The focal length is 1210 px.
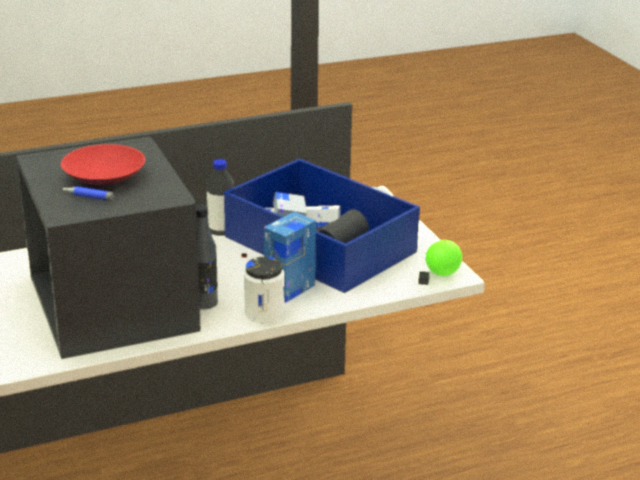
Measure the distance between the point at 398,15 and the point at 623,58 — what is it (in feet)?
3.86

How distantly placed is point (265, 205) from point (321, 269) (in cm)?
33.2

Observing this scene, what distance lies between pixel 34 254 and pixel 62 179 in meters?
0.27

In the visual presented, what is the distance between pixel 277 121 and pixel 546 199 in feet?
6.12

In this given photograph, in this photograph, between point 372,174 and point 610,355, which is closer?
point 610,355

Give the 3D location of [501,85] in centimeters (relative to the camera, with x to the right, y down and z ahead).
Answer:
(88.0, -74.9, 585.1)

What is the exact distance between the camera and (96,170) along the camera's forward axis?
249.6cm

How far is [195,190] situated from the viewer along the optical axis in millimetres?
3201

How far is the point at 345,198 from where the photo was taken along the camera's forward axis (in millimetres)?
2926

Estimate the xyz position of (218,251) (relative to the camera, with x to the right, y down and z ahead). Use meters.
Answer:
(-0.237, 0.027, 2.823)

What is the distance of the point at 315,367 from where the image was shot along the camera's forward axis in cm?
363.5

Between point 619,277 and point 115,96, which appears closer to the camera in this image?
point 619,277

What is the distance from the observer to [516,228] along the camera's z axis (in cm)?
454.7

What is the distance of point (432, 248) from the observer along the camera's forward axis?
2709 mm

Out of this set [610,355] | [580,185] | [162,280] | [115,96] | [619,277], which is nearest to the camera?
[162,280]

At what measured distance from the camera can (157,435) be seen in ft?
11.20

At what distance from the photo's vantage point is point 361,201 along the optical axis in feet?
9.49
